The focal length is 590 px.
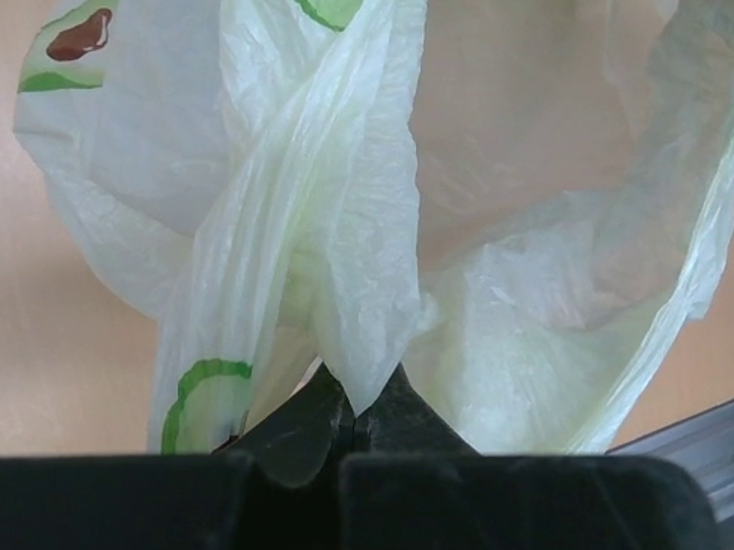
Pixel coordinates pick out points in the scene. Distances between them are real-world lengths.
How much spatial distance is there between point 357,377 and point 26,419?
0.660 ft

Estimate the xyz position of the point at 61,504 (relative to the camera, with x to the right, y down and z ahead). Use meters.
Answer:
(-0.018, 0.014, 0.036)

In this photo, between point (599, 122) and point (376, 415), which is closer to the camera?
point (376, 415)

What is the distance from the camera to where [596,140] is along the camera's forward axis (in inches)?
13.04

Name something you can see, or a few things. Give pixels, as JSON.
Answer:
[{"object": "twisted handle strip", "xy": [341, 183]}]

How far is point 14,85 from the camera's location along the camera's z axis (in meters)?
0.237

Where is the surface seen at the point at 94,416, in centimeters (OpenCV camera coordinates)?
(-11.8, 6.1, 26.1)

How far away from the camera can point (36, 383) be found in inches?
9.89

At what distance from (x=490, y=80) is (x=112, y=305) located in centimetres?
21.9

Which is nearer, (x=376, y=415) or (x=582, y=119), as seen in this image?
(x=376, y=415)

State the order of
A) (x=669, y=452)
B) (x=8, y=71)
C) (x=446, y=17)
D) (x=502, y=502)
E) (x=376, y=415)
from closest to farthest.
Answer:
(x=502, y=502) < (x=376, y=415) < (x=8, y=71) < (x=446, y=17) < (x=669, y=452)

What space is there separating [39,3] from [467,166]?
205 millimetres

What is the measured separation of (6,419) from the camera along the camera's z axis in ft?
0.815

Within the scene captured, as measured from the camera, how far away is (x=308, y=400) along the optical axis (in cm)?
10.4

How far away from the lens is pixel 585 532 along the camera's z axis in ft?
0.112

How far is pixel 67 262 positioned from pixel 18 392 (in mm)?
56

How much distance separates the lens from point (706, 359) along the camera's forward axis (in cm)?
40.9

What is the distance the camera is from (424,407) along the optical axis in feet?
0.326
